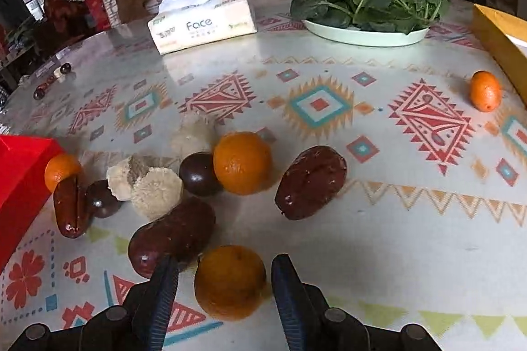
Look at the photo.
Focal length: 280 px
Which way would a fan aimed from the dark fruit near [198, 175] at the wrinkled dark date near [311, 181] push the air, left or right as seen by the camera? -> Right
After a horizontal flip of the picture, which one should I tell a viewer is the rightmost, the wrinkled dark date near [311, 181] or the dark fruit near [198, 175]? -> The dark fruit
